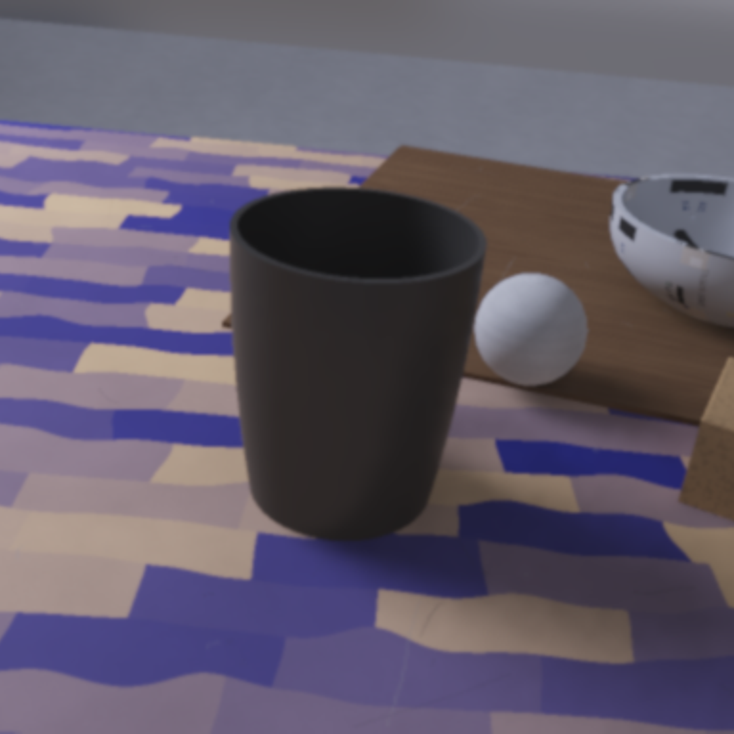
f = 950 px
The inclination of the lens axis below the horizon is 29 deg.
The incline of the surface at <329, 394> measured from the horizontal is 87 deg.
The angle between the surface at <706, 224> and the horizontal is 57 deg.
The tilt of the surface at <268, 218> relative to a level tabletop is 89 deg.
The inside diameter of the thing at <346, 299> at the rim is 6.8 centimetres.
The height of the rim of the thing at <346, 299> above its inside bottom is 8.2 centimetres.
